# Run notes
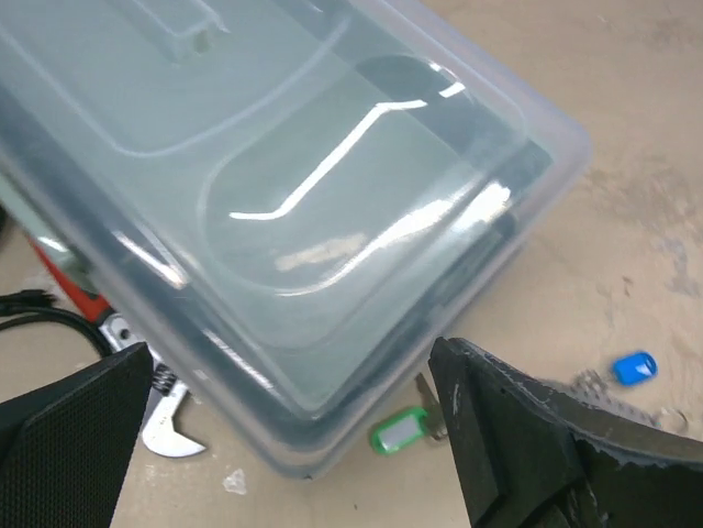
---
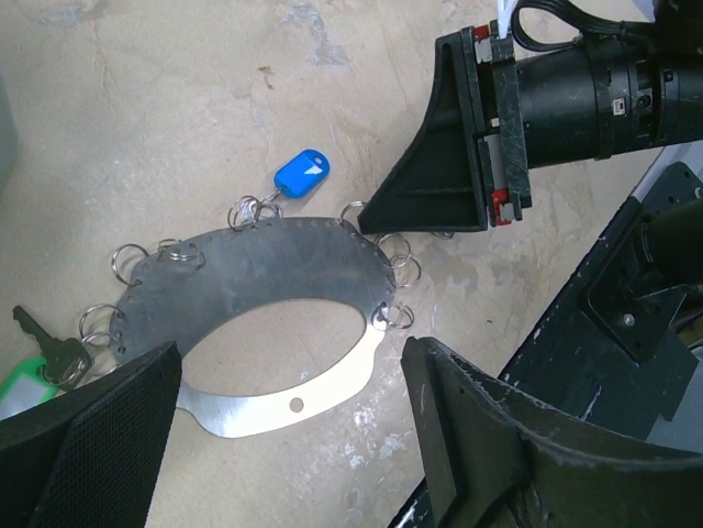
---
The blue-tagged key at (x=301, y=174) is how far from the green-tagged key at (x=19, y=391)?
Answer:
192 mm
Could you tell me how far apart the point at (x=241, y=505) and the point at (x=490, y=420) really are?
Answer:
203 mm
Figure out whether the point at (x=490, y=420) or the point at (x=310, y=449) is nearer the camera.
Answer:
The point at (x=490, y=420)
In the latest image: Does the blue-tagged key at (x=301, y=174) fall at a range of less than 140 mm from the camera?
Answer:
No
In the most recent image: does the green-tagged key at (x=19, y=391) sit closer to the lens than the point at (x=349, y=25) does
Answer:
Yes
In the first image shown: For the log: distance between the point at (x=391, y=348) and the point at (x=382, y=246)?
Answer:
39 mm
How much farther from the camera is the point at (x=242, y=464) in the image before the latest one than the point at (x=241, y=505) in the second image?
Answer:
92 mm
